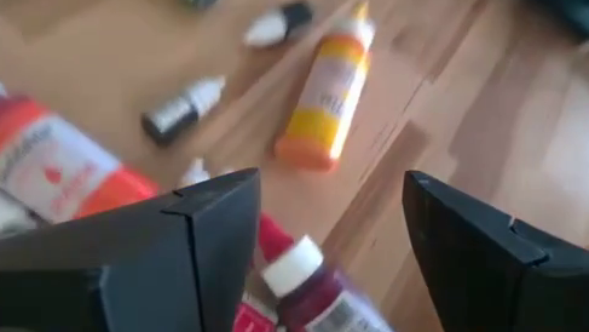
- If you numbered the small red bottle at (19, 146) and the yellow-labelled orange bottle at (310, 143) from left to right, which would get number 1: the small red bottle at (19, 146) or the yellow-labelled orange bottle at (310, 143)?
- the small red bottle
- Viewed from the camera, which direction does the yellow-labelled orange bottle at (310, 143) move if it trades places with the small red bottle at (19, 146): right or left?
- left
